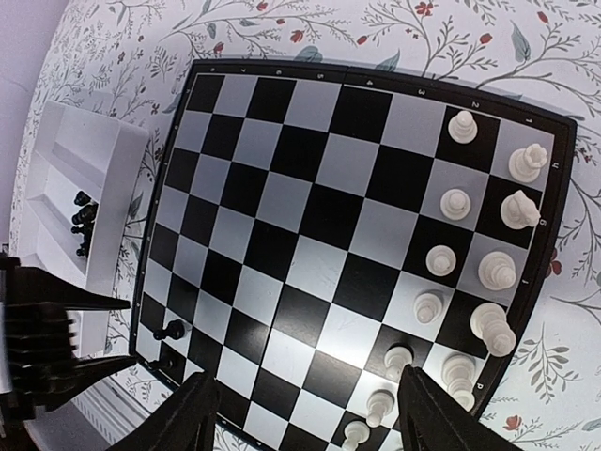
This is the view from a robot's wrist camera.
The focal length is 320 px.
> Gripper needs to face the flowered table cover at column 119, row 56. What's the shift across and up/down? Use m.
left: 0.227 meters, then up: 0.140 meters
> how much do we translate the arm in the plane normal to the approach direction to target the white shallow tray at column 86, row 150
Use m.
left: 0.270 meters, then up: 0.028 meters
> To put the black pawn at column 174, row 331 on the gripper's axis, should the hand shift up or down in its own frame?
down
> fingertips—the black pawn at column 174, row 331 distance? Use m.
0.169 meters
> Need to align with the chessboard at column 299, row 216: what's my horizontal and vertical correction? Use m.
left: 0.003 meters, then up: 0.009 meters
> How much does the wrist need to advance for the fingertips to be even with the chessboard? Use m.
0.113 meters
